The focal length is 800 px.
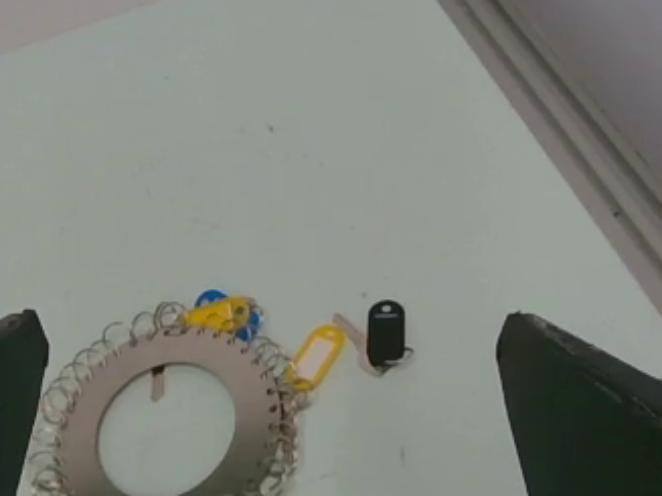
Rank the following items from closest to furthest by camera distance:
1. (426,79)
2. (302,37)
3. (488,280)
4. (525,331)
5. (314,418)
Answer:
(525,331) < (314,418) < (488,280) < (426,79) < (302,37)

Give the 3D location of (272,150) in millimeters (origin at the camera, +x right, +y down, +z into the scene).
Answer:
(-45, -74, 601)

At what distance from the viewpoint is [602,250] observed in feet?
1.62

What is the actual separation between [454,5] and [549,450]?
2.061ft

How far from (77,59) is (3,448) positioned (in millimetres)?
662

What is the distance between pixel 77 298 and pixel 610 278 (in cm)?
34.6

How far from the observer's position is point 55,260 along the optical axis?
56.8cm

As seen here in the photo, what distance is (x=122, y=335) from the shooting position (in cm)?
51.3

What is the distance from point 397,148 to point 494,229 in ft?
0.34

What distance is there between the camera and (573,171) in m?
0.55

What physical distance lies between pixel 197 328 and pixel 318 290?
0.08 m

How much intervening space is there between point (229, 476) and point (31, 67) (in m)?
0.48

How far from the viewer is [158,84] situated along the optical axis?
2.225 ft

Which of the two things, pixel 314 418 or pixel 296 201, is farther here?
pixel 296 201

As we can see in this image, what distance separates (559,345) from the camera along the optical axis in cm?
12.3

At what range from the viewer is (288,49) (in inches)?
26.65

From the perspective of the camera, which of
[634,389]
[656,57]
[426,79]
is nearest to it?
[634,389]

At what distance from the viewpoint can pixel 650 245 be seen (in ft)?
1.64

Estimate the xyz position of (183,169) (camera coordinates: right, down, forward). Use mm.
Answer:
(-114, -61, 605)

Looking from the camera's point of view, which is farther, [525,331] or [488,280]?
[488,280]

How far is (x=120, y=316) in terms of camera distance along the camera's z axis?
524 millimetres

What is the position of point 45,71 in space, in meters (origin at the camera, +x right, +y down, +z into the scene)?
(-0.267, -0.165, 0.721)

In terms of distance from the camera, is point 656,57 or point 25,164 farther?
point 25,164
